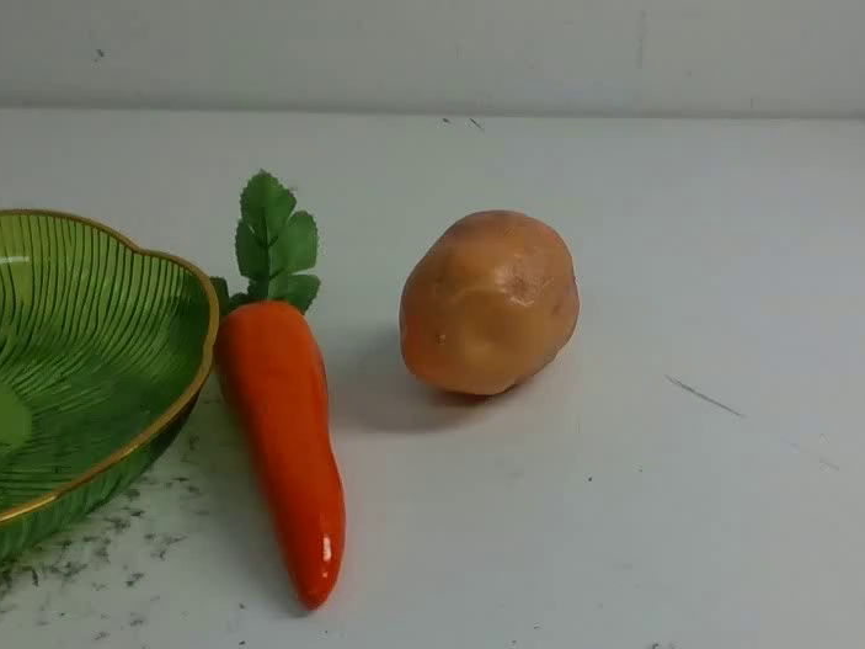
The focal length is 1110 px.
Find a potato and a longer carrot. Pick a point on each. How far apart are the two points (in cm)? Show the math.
Potato: pixel (489, 303), depth ≈ 41.0 cm
Longer carrot: pixel (287, 419), depth ≈ 38.2 cm
Offset across the image ≈ 8.1 cm
Depth offset = 41.0 - 38.2 = 2.8 cm
Distance = √(offset across the image² + depth offset²) = √(8.1² + 2.8²) = 8.6 cm
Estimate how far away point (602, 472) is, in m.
0.41
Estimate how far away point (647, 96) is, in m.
0.73
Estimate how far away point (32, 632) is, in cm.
33.2
